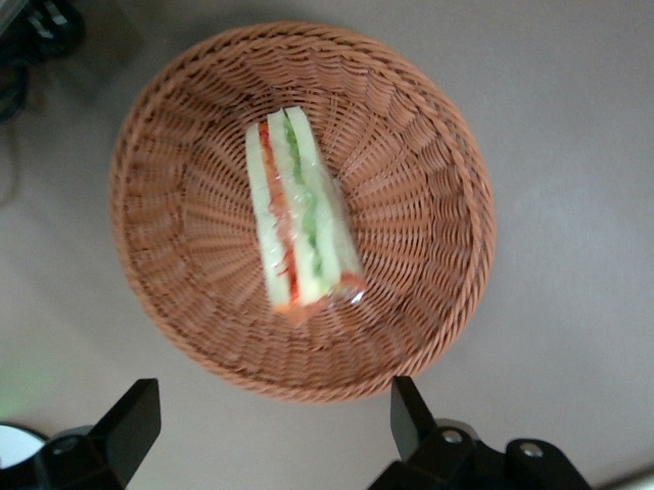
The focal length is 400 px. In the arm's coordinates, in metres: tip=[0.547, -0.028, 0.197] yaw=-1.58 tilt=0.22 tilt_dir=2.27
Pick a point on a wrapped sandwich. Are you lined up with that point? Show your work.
Wrapped sandwich: at (301, 216)
Spot straight below the gripper: (326, 309)
Gap right in the image: about -0.018 m
Gap up in the image: about 0.047 m
Image right, in the arm's axes = (cos(yaw), sin(yaw)) = (cos(-1.58), sin(-1.58)) = (-0.009, -1.000)
Image up, in the arm's axes = (-sin(yaw), cos(yaw)) = (1.000, -0.009)
Move = gap right * image right + gap up * image up = -0.018 * (-0.009, -1.000) + 0.047 * (1.000, -0.009) = (0.047, 0.018) m
Goal = tip + move = (0.547, -0.028) + (0.047, 0.018) = (0.594, -0.010) m
Distance to move = sqrt(0.047^2 + 0.018^2) = 0.050 m
Lined up (within 0.02 m)? 0.050 >= 0.02, so no
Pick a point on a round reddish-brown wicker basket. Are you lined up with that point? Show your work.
Round reddish-brown wicker basket: at (414, 199)
Spot straight below the gripper: (326, 309)
Gap right in the image: about 0.051 m
Gap up in the image: about 0.041 m
Image right, in the arm's axes = (cos(yaw), sin(yaw)) = (cos(-1.58), sin(-1.58)) = (-0.009, -1.000)
Image up, in the arm's axes = (-sin(yaw), cos(yaw)) = (1.000, -0.009)
Move = gap right * image right + gap up * image up = 0.051 * (-0.009, -1.000) + 0.041 * (1.000, -0.009) = (0.041, -0.051) m
Goal = tip + move = (0.547, -0.028) + (0.041, -0.051) = (0.588, -0.079) m
Distance to move = sqrt(0.041^2 + (-0.051)^2) = 0.065 m
Lined up (within 0.02 m)? 0.065 >= 0.02, so no
